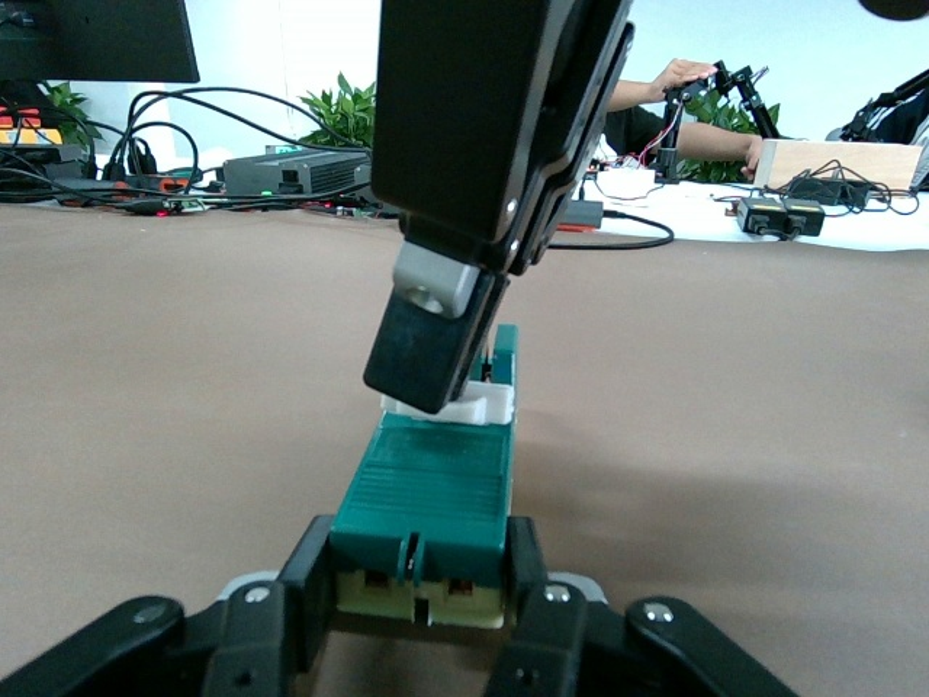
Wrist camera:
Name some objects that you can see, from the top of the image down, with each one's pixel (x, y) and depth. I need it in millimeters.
- black monitor: [39, 39]; 764 mm
- gray metal box: [307, 172]; 703 mm
- black power adapter: [852, 193]; 938 mm

